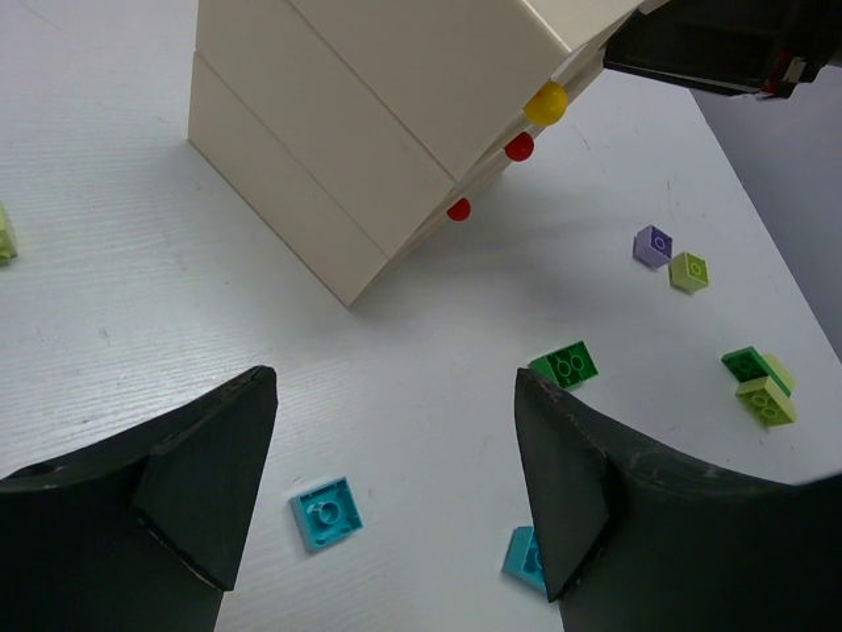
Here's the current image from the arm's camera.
In the camera image, is it false that the teal-blue lego located at [325, 512] isn't on the yellow knob's right?
Answer: No.
Switching this landscape shot to portrait by rotating it 90 degrees to the right, is the yellow knob above or below the teal-blue lego located at [325, 512]?
Answer: Below.
Swinging the camera to the right, is the green lego located at [569, 365] lost from view later or earlier than the middle of the current shot?
Answer: Later.
After applying np.flipud to the image, which would appear lower, the green lego located at [569, 365] or the teal-blue lego located at [325, 512]?
Answer: The green lego.
If the gripper moved sideways into the green lego located at [569, 365], which side of the gripper, left or right, would trail behind the contact, as the camera sees it?
Answer: Left.
